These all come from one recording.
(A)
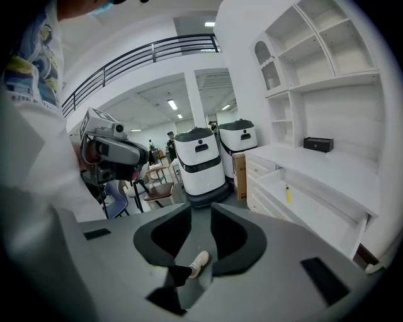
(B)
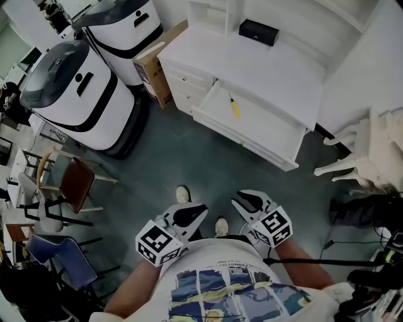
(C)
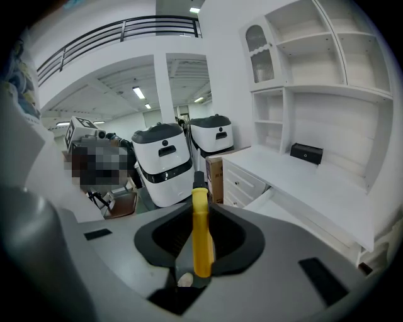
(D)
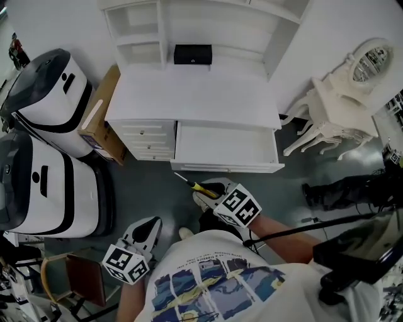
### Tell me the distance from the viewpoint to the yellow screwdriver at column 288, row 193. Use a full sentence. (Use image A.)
In camera coordinates, the yellow screwdriver at column 288, row 193 has a depth of 0.38 metres.

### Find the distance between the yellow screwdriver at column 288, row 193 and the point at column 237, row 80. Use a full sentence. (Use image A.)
distance from the yellow screwdriver at column 288, row 193 to the point at column 237, row 80 is roughly 2.00 metres

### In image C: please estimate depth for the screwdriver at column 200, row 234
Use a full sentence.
Measured from the camera, the screwdriver at column 200, row 234 is 0.10 metres away.

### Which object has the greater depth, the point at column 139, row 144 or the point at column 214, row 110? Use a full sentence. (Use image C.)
Of the point at column 139, row 144 and the point at column 214, row 110, the more distant from the viewpoint is the point at column 214, row 110.

